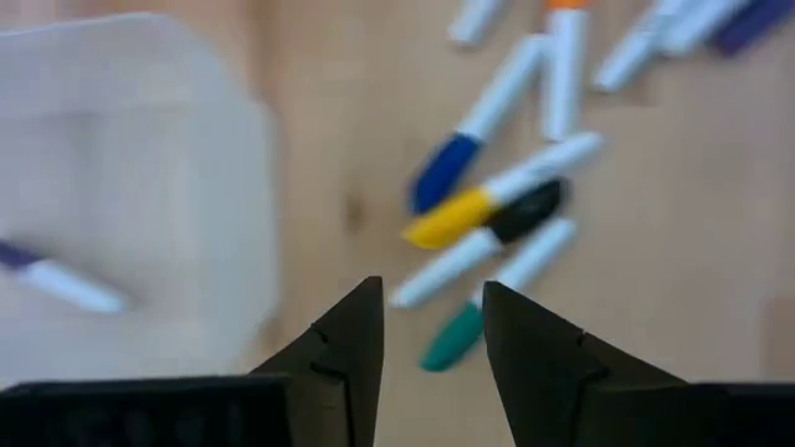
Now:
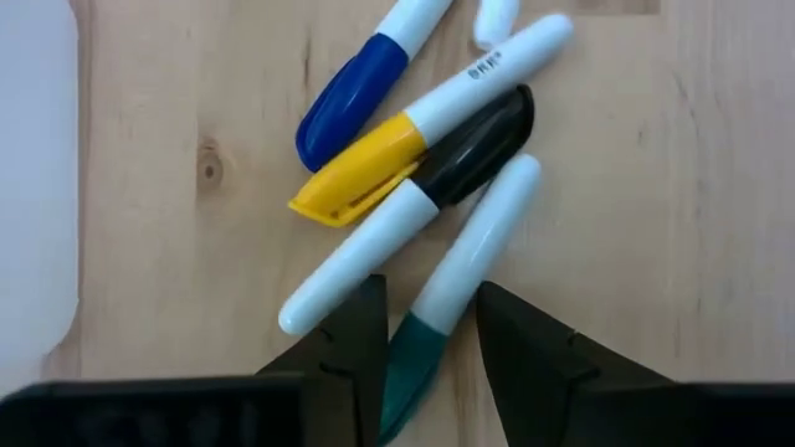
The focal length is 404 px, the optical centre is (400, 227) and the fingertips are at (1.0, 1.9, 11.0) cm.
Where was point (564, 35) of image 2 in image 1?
[595, 148]
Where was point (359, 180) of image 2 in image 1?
[451, 227]
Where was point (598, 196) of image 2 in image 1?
[613, 241]
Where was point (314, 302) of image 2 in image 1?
[418, 292]
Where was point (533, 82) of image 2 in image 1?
[572, 171]
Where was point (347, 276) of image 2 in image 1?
[441, 280]
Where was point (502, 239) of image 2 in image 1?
[543, 267]
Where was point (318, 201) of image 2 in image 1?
[421, 236]
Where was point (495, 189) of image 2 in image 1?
[542, 237]
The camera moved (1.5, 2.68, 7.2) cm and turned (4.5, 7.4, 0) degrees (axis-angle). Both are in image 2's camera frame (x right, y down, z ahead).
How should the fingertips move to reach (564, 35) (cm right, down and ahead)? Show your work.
Match in image 1: (595, 148)
Lens distortion: small
Without the rotation = (595, 148) rotated by (-4.5, -7.4, 0) degrees = (532, 184)
Disparity in y = 184 - 35 = 149 px
Pixels from centre = 184 - 227 = -43 px
Depth = (focal length × move down - pixels from centre × move ahead) / disparity = (404 × 2.68 - (-43) × 7.2) / 149 = (1082.72 - (-309.6)) / 149 = 1392.32 / 149 = 9.3 cm
Right of the camera = (x - centre x) × depth / focal length = (564 - 400) × 9.3 / 404 = 3.8 cm
Down from the camera = (y - centre y) × depth / focal length = (35 - 227) × 9.3 / 404 = -4.4 cm
From the fingertips = (right, down, depth) - fingertips = (3.8, -4.4, 9.3) - (1.0, 1.9, 11.0) = (2.8, -6.3, -1.7) cm
Is that point where the fingertips would close? no
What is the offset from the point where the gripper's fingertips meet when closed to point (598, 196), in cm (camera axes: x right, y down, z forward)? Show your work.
Match in image 1: (613, 241)
Lens distortion: small
Without the rotation = (613, 241) rotated by (-4.5, -7.4, 0) degrees = (551, 271)
Disparity in y = 271 - 196 = 75 px
Pixels from centre = 271 - 227 = 44 px
Depth = (focal length × move down - pixels from centre × move ahead) / disparity = (404 × 2.68 - 44 × 7.2) / 75 = (1082.72 - 316.8) / 75 = 765.92 / 75 = 10.2 cm
Right of the camera = (x - centre x) × depth / focal length = (598 - 400) × 10.2 / 404 = 5.0 cm
Down from the camera = (y - centre y) × depth / focal length = (196 - 227) × 10.2 / 404 = -0.8 cm
From the fingertips = (right, down, depth) - fingertips = (5.0, -0.8, 10.2) - (1.0, 1.9, 11.0) = (4.0, -2.7, -0.8) cm
Is that point where the fingertips would close? no
